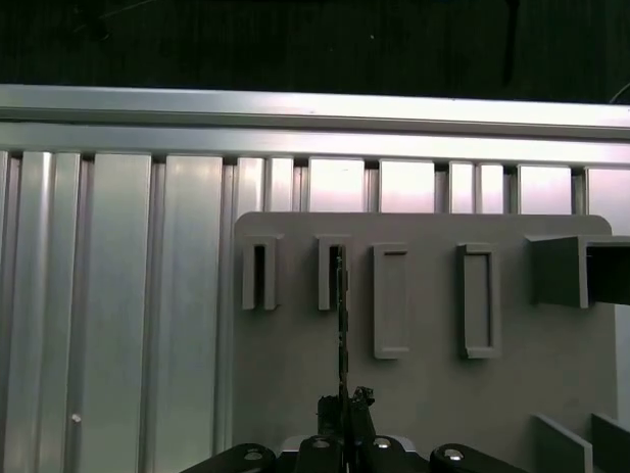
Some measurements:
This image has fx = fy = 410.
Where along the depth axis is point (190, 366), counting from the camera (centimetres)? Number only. 21.7
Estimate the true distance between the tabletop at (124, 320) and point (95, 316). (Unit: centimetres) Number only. 1.6
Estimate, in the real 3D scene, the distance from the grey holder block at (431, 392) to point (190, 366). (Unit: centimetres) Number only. 13.0
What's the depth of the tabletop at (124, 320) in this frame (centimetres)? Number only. 21.8
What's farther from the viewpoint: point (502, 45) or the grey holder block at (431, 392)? point (502, 45)
